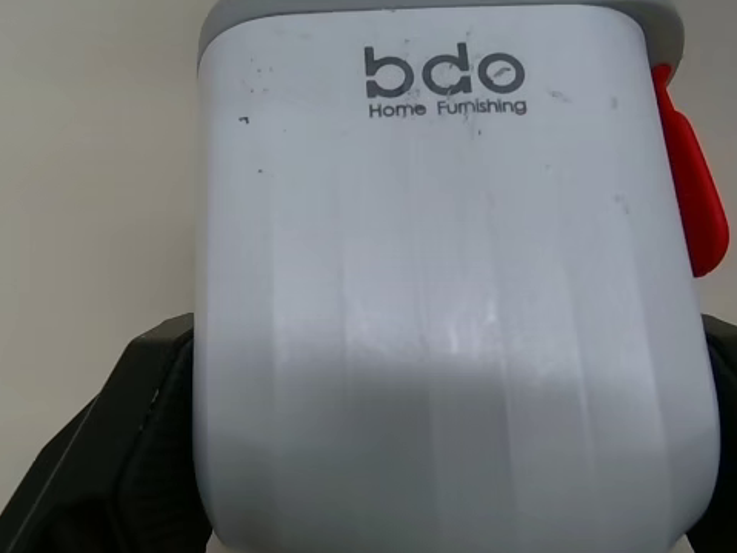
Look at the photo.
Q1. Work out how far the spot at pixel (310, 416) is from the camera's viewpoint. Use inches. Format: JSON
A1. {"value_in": 2.4}

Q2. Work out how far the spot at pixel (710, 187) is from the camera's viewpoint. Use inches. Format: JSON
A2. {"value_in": 3.3}

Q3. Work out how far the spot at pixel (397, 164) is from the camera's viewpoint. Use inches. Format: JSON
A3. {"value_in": 2.8}

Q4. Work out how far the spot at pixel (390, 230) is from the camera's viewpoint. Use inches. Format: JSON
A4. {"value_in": 2.7}

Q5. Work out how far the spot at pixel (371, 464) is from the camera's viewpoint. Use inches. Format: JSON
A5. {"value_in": 2.4}

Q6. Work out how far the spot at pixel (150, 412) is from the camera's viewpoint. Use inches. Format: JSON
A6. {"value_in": 2.6}

